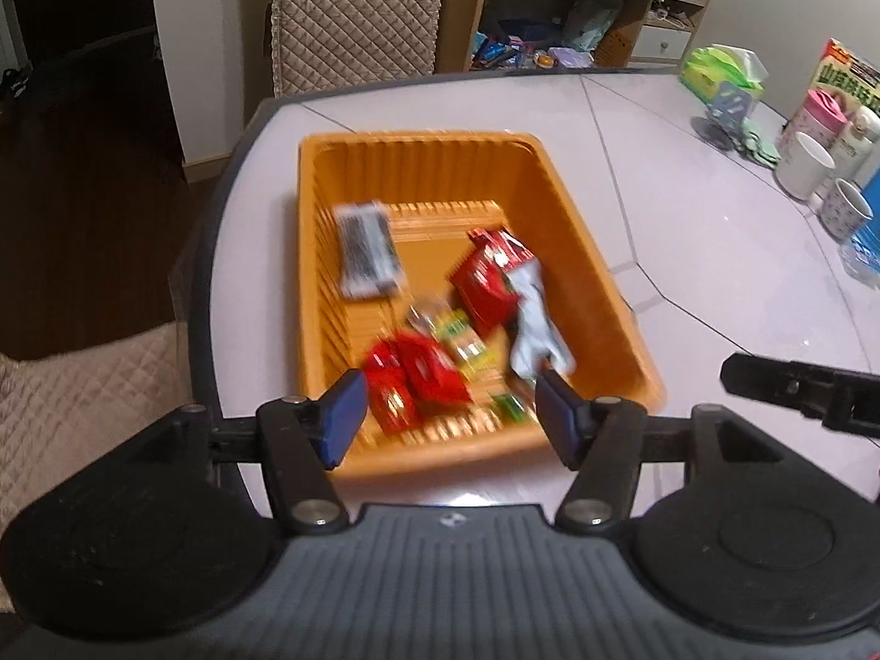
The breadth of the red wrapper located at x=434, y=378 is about 3.0 centimeters.
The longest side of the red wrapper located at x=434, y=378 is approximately 5.5 centimeters.
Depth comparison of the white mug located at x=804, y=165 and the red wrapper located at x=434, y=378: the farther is the white mug.
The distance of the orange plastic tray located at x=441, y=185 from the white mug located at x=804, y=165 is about 58.2 centimeters.
